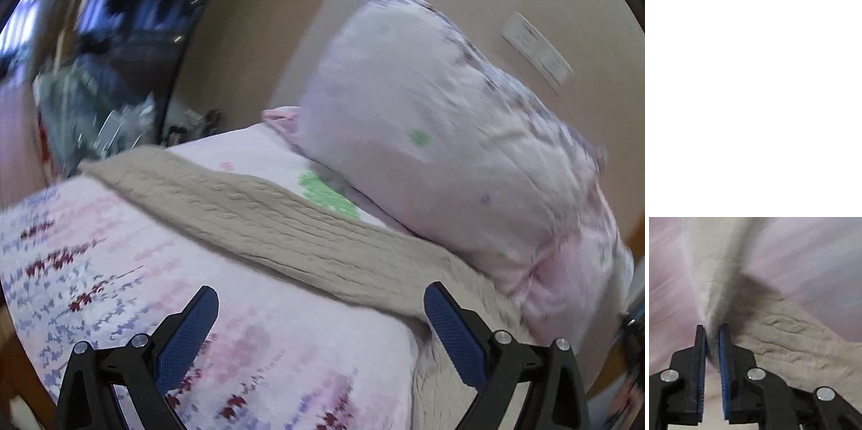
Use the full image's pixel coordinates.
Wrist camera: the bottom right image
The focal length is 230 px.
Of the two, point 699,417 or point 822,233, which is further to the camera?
point 822,233

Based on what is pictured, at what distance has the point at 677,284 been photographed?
0.35m

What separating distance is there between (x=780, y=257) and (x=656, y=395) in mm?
219

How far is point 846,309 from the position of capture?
288 millimetres

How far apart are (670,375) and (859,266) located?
9.53 inches

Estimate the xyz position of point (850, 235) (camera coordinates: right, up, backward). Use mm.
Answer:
(110, 91, -221)

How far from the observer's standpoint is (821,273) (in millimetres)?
253

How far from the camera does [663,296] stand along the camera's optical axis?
1.149ft

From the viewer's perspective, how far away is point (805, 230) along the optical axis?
229mm

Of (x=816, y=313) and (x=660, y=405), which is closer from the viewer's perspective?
(x=660, y=405)

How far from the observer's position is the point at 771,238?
0.24 metres

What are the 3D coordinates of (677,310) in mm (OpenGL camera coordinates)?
(-134, 20, -369)

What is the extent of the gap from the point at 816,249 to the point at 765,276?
0.07 meters

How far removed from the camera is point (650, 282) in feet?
1.09

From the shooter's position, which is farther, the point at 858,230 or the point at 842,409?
the point at 858,230

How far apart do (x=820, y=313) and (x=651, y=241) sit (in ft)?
0.90

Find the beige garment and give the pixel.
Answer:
(805, 341)

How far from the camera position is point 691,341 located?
410 mm
